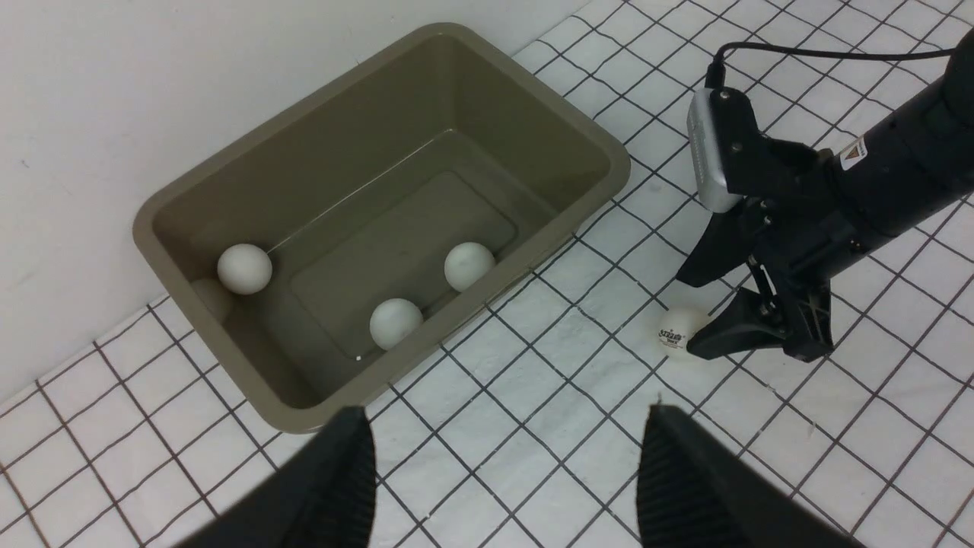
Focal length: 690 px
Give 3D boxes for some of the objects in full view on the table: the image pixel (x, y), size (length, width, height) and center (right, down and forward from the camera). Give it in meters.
- olive green bin: [391, 203], [0.302, 0.226, 0.097], [-0.068, -0.032, 0.523] m

